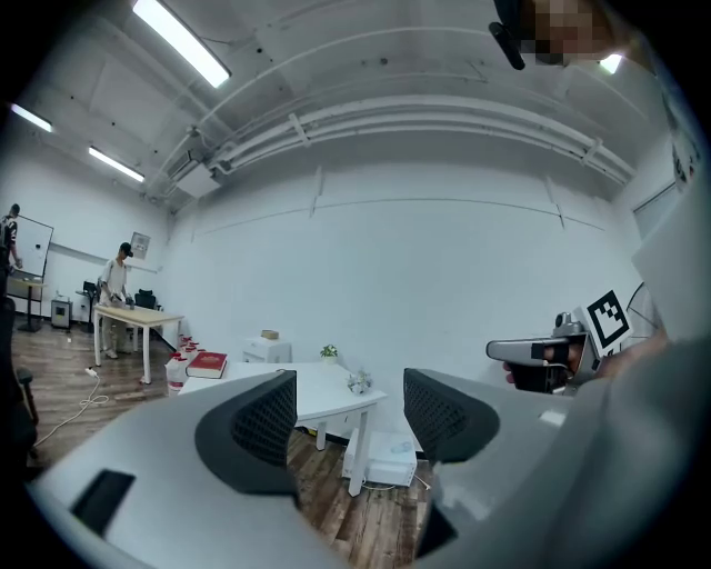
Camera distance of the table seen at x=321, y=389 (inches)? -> 29.7 inches
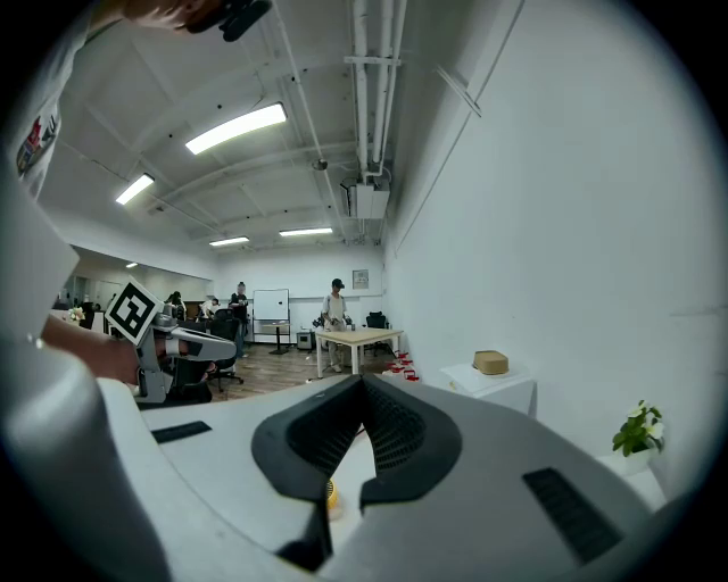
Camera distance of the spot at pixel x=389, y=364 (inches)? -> 71.5 inches
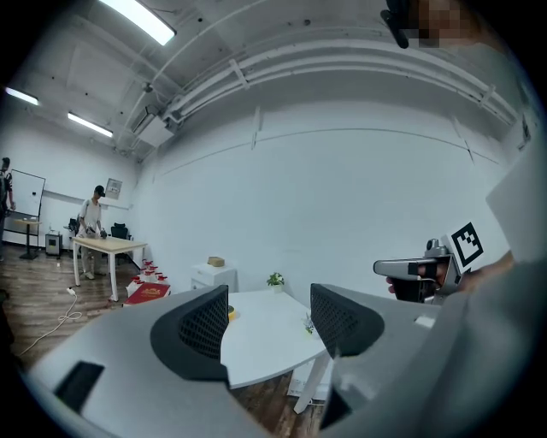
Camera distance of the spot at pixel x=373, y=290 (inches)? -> 28.9 inches
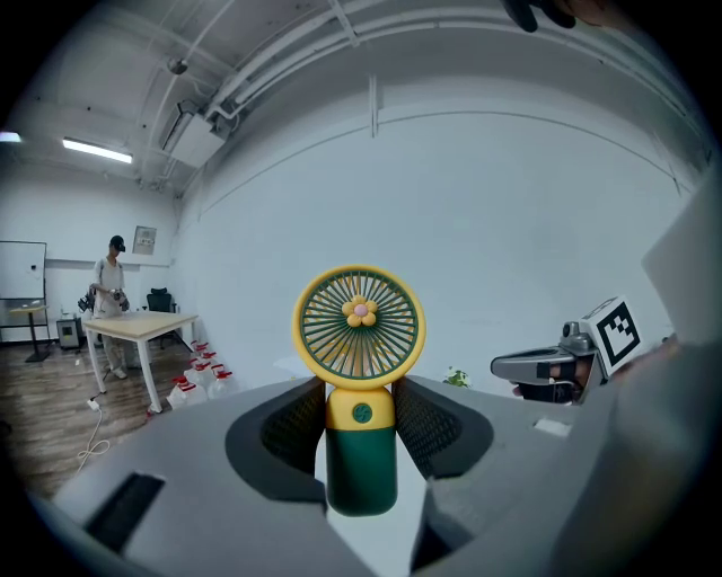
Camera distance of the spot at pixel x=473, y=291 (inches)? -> 24.6 inches
